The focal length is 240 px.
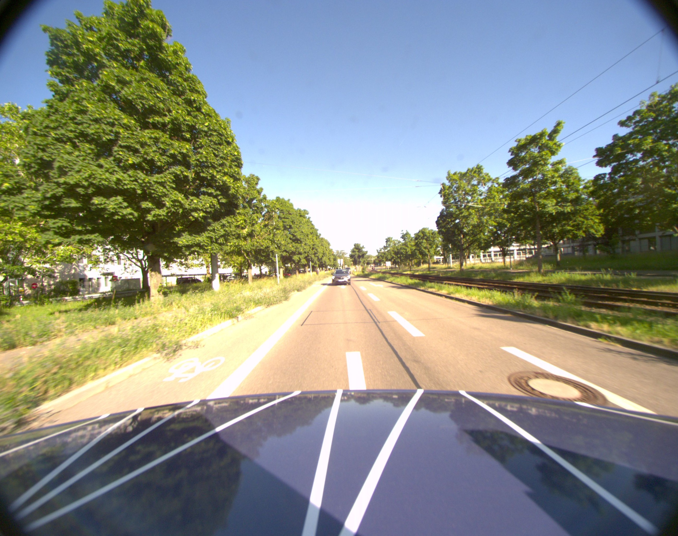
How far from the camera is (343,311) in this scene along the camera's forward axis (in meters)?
9.24

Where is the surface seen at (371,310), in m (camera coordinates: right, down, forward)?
(1.21, 1.56, 9.30)

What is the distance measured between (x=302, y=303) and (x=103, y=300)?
63.3 ft

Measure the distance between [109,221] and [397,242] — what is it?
6182 cm

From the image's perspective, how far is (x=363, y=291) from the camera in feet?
55.7

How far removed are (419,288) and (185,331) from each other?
1319 centimetres

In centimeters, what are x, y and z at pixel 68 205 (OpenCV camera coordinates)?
(-861, -205, 755)

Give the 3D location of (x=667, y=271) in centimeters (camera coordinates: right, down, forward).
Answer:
(2630, 3, 1914)

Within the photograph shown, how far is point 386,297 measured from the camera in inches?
504

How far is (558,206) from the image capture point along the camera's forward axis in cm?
1691

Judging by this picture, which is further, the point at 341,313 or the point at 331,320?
the point at 341,313

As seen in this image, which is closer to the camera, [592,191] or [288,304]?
[288,304]

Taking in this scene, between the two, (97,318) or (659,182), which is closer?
(97,318)

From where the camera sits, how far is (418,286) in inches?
649

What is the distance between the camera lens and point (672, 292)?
9471 millimetres

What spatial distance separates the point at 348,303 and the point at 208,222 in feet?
25.5

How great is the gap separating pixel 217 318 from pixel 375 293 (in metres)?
9.80

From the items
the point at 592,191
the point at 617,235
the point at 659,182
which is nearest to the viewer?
the point at 659,182

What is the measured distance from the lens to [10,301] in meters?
14.8

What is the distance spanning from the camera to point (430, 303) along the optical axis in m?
10.3

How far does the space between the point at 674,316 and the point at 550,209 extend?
11.5 m

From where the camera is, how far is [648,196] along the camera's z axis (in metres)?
18.5

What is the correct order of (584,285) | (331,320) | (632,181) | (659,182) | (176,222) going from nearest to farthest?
(331,320), (176,222), (584,285), (632,181), (659,182)
